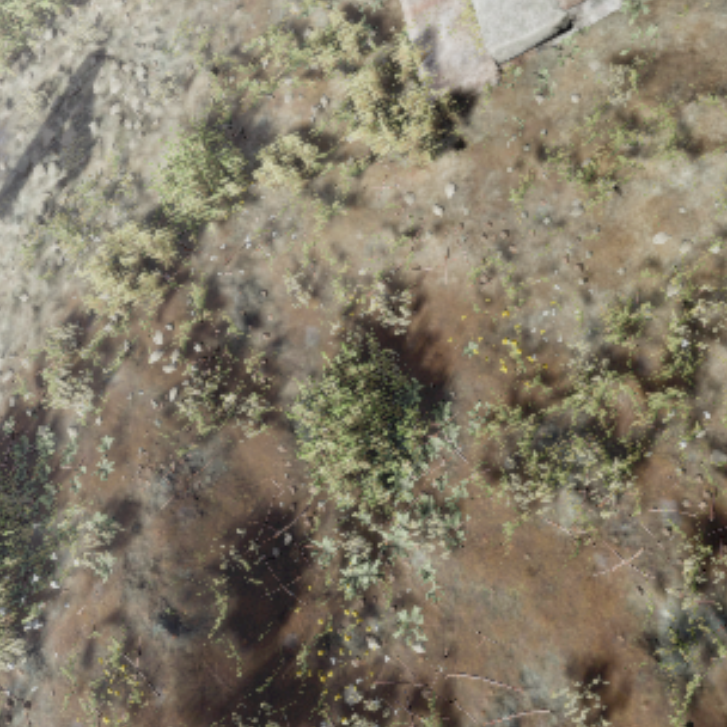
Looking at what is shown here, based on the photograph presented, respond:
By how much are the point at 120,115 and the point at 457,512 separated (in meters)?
5.92

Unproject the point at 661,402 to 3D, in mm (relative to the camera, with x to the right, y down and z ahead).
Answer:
(2053, 249, 5191)

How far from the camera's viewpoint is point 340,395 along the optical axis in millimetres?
6604

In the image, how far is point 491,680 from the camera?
5772mm

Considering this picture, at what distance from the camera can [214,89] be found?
26.3ft

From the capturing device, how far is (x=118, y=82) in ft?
29.4

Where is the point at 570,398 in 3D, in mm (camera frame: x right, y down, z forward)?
(1553, 225, 5700)

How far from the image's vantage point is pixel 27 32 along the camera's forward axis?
1026cm

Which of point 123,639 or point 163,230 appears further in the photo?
point 163,230

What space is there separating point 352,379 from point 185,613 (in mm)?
2237

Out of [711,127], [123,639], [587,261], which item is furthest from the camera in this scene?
[123,639]

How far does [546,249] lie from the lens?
603 cm

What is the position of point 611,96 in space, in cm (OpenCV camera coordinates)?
(200, -215, 570)

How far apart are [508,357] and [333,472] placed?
1776 millimetres

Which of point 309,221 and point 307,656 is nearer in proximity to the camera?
point 307,656

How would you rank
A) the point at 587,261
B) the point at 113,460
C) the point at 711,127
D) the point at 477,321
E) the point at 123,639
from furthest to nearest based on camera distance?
the point at 113,460
the point at 123,639
the point at 477,321
the point at 587,261
the point at 711,127

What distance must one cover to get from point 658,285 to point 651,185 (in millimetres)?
773

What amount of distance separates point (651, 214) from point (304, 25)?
170 inches

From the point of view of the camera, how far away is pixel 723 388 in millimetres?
5028

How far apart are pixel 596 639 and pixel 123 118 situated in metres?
7.15

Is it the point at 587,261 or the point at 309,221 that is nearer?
the point at 587,261

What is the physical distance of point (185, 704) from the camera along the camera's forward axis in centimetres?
673

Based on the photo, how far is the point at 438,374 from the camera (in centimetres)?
657
